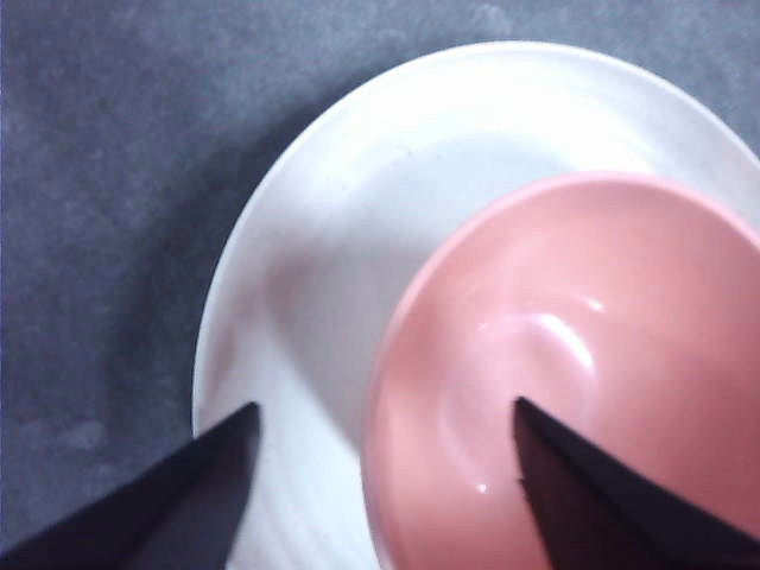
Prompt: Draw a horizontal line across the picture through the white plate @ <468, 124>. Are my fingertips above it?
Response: nope

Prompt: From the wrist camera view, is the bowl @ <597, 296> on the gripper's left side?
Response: nope

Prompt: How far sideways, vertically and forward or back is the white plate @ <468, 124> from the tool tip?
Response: 1.0 in to the right; 2.3 in up; 3.0 in forward

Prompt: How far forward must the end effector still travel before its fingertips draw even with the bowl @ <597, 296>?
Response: 1.9 in

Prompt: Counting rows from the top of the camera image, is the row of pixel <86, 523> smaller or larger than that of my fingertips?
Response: larger

